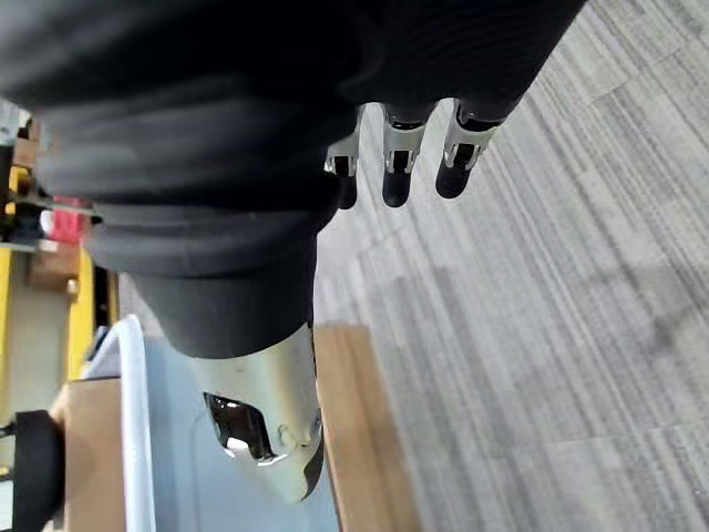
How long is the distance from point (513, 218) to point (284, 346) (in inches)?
24.15

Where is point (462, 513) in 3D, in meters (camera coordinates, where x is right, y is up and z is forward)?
(0.216, -0.440, 0.628)

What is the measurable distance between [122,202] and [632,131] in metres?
0.652

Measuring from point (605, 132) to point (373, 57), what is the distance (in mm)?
618

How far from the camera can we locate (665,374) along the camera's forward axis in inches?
17.60

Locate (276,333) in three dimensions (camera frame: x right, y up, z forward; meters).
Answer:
(-0.014, -0.011, 0.066)

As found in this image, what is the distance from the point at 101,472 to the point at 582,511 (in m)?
0.667

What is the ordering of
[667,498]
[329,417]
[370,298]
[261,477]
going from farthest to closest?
[370,298] → [329,417] → [667,498] → [261,477]

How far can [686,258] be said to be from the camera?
1.436ft

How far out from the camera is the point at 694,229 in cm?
43.4

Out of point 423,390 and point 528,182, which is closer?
point 528,182

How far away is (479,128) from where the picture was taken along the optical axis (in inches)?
4.90

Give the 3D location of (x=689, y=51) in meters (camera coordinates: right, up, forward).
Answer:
(0.466, 0.308, 0.441)

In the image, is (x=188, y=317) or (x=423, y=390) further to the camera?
(x=423, y=390)

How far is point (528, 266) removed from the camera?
1.863ft

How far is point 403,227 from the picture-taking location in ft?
2.458

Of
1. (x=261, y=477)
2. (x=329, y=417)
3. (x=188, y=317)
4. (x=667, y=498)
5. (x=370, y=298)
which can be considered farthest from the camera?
(x=370, y=298)

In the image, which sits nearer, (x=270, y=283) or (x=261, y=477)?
(x=270, y=283)

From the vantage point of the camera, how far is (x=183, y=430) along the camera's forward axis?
1.564 ft

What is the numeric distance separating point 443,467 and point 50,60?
30.22 inches

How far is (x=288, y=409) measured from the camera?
7.7 cm

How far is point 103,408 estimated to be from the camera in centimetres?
43.3

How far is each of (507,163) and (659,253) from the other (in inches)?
10.32
